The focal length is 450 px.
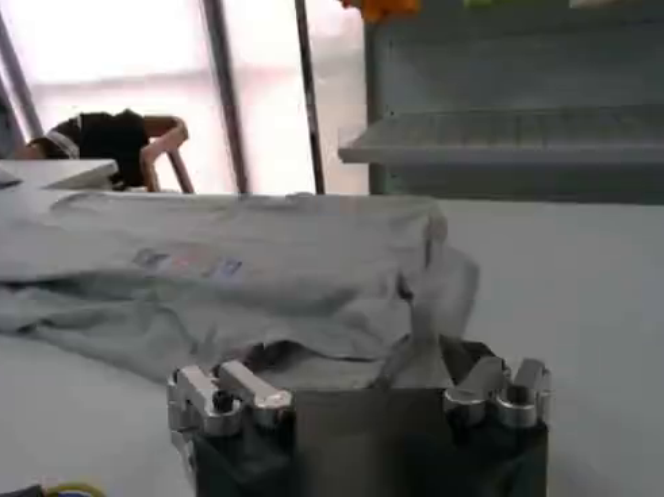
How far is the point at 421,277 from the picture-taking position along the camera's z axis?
0.367 meters

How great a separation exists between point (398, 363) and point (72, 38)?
2.354m

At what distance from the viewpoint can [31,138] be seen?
2.329 m

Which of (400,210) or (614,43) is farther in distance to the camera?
(614,43)

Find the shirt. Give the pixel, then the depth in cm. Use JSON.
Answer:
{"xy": [218, 272], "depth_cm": 40.9}

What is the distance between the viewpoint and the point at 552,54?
46.43 inches

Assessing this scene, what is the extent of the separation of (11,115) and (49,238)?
7.426 feet

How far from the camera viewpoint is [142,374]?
0.949 ft

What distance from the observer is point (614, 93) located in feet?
3.828

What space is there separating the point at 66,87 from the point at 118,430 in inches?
94.30

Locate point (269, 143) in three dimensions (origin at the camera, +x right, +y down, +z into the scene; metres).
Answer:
(-0.256, -0.431, 1.866)

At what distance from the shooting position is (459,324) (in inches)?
12.02

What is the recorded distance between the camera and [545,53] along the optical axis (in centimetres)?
118.3

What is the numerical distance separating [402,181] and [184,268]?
111.9cm

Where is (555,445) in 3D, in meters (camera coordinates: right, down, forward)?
(0.108, 0.095, 0.210)

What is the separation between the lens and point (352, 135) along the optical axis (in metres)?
1.189

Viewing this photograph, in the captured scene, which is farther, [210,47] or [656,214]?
[210,47]

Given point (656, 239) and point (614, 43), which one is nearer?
point (656, 239)
